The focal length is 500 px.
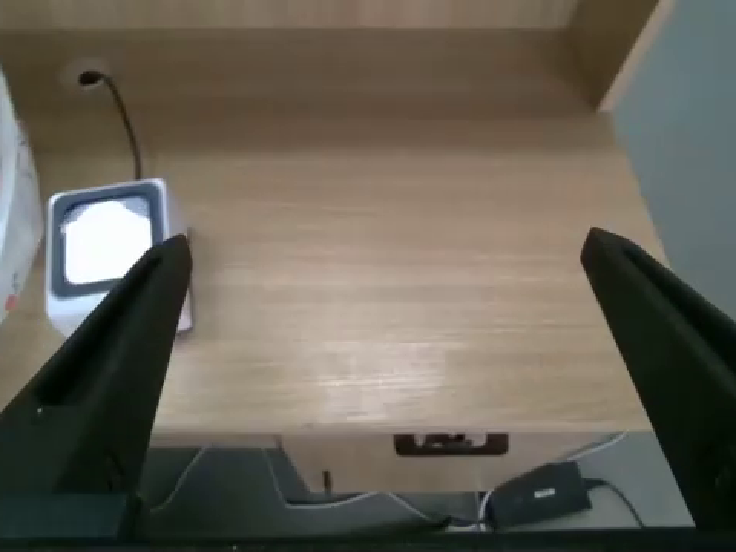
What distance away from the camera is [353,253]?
0.449 meters

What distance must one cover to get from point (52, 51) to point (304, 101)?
1.041 feet

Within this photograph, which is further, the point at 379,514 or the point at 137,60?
the point at 379,514

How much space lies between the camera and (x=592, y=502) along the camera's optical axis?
112.4 centimetres

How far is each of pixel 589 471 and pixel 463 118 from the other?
959 mm

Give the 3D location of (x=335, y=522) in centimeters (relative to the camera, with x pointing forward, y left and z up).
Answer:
(105.7, 7.1, -52.2)

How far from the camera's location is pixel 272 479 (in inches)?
42.44

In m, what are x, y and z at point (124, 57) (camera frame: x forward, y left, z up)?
(0.570, 0.285, 0.256)

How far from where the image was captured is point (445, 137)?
51.4cm

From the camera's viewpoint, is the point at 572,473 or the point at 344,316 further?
the point at 572,473

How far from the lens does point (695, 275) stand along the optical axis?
4.488 ft

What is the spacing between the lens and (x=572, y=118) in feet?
1.796

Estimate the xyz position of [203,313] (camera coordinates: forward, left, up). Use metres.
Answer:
(0.418, 0.140, -0.032)

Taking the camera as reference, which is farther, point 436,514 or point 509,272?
point 436,514

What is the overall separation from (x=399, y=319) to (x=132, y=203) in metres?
0.244

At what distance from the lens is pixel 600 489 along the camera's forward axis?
3.728 ft

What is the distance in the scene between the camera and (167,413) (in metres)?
0.381

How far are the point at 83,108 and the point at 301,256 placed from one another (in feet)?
1.027

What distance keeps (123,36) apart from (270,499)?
0.906 meters

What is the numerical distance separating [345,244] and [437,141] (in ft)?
0.499

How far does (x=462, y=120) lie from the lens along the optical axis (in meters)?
0.527
